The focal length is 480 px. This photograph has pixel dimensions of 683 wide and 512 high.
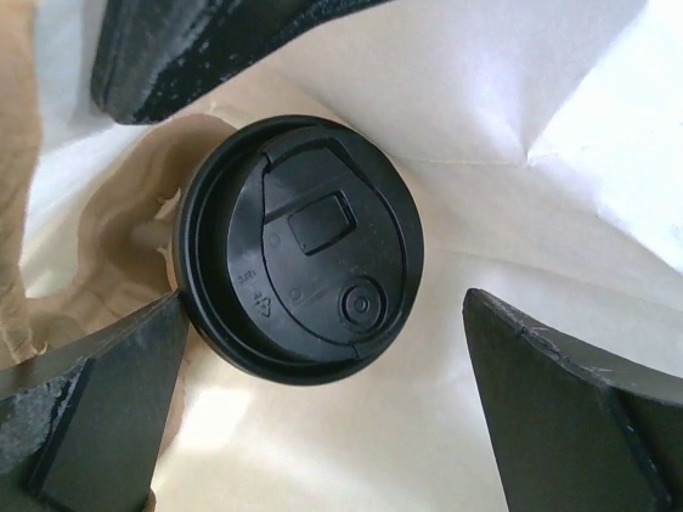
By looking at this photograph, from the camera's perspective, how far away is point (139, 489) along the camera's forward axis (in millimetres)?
112

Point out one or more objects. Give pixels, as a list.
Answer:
- round black lid (302,248)

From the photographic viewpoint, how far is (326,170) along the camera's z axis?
0.17m

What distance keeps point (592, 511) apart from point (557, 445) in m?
0.01

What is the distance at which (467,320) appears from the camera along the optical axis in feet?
0.48

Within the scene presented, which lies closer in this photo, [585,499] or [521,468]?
[585,499]

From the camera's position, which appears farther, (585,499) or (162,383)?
(162,383)

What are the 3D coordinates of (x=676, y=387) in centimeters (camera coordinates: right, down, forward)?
(5.3, 2.1, 7.7)

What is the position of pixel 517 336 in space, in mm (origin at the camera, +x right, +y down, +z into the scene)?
(40, 18, 109)

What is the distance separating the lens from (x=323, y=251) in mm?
168

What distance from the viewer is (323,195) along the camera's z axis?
0.17m

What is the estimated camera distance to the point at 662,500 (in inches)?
2.63

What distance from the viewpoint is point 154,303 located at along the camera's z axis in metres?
0.13

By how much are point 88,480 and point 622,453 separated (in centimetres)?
9.2

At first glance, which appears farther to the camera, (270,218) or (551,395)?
(270,218)

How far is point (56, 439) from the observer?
78 mm

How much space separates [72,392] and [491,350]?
9.7 centimetres
